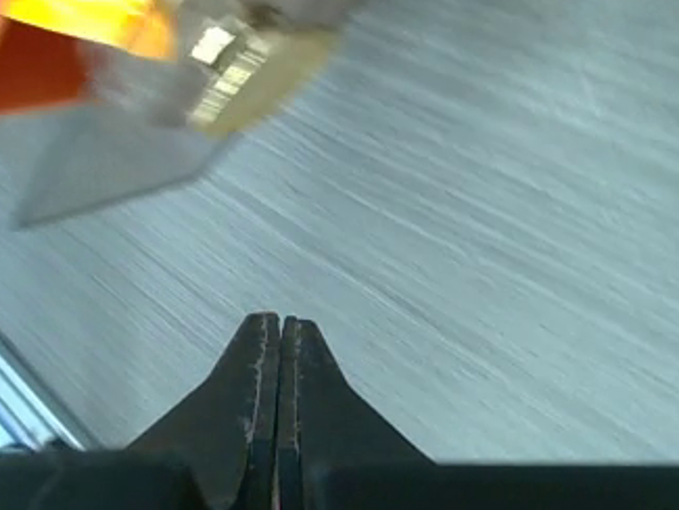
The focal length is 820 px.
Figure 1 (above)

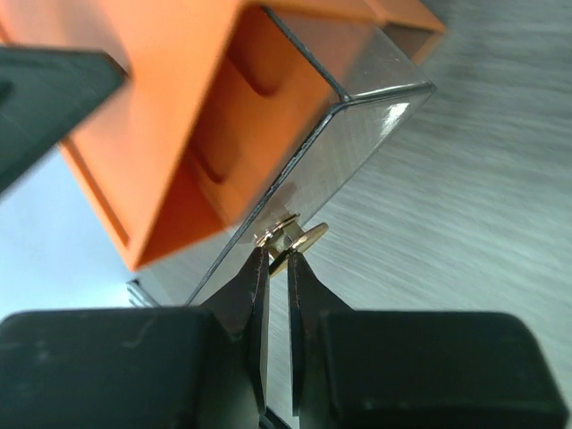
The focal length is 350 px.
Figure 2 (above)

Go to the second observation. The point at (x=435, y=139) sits 0.206 m from the camera.
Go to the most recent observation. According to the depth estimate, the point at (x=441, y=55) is 0.190 m from the camera.
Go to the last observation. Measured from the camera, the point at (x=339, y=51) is 0.107 m away.
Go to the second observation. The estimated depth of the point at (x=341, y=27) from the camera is 0.117 m.
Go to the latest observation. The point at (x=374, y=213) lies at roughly 0.250 m from the camera.
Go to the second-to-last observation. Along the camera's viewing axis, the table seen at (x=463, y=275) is 0.305 m out.
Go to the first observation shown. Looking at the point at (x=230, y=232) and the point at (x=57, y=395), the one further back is the point at (x=57, y=395).
